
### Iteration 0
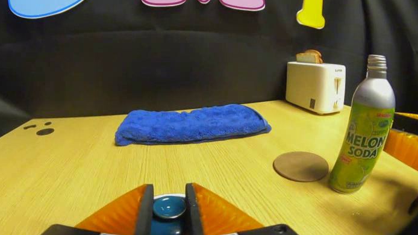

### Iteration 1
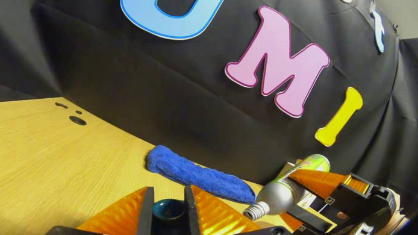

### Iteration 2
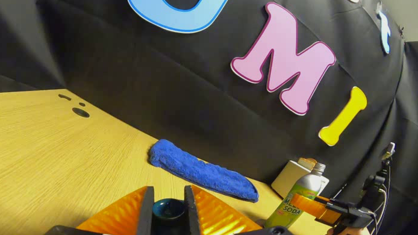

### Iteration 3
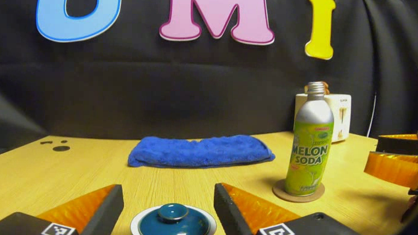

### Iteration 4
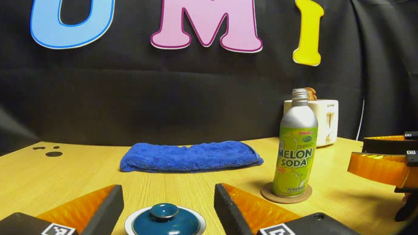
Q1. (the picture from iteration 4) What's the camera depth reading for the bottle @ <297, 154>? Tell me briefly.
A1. It's about 25.8cm away.

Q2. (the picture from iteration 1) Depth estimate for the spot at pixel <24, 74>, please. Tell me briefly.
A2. Depth: 45.3cm.

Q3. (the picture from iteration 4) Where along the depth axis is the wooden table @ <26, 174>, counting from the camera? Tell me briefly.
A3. It's 26.8cm away.

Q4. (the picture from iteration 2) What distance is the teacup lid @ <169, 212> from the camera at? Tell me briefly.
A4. Roughly 11.4cm.

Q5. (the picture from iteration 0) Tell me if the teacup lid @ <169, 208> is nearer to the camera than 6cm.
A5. Nope

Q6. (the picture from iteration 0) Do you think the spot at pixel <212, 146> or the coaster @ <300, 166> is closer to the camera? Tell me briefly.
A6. The coaster @ <300, 166> is closest.

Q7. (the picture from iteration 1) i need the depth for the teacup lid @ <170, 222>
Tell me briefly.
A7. 10.6cm.

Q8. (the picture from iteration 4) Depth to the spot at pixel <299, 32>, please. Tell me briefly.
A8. Approximately 65.1cm.

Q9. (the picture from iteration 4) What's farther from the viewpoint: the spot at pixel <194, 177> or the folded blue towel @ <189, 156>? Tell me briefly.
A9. The folded blue towel @ <189, 156> sits farther back.

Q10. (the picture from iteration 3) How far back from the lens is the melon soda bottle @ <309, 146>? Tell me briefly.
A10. Its depth is about 23.9cm.

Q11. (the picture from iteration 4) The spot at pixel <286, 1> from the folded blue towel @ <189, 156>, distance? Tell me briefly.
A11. Looks like 74.3cm.

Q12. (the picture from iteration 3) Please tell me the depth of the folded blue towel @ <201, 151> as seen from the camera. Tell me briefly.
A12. That's 43.8cm.

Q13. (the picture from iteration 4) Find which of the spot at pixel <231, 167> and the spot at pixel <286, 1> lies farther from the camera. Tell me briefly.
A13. The spot at pixel <286, 1> is the more distant one.

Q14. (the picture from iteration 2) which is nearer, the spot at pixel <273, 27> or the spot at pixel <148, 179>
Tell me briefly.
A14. It looks like the spot at pixel <148, 179> is nearer.

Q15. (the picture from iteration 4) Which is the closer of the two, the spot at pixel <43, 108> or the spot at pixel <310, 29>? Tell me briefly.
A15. Closer: the spot at pixel <43, 108>

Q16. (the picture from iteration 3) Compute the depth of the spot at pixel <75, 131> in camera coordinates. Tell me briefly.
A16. Roughly 56.9cm from the viewpoint.

